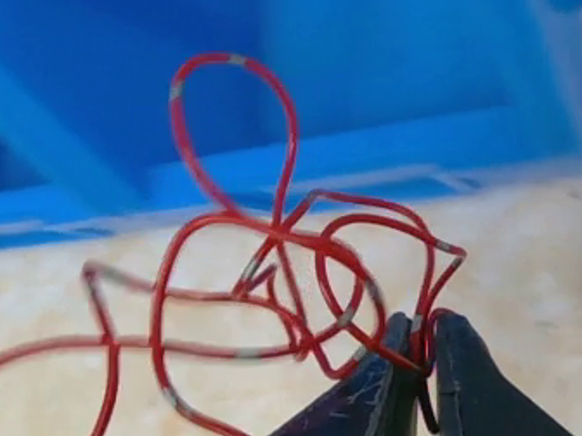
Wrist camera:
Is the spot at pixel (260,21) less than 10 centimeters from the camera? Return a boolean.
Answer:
false
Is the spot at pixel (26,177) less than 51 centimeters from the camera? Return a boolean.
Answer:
true
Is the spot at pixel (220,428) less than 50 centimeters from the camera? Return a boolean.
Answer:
true
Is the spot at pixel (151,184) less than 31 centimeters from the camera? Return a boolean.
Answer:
true
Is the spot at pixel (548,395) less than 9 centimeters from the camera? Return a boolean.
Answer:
false
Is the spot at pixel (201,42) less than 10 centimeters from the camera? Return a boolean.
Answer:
false
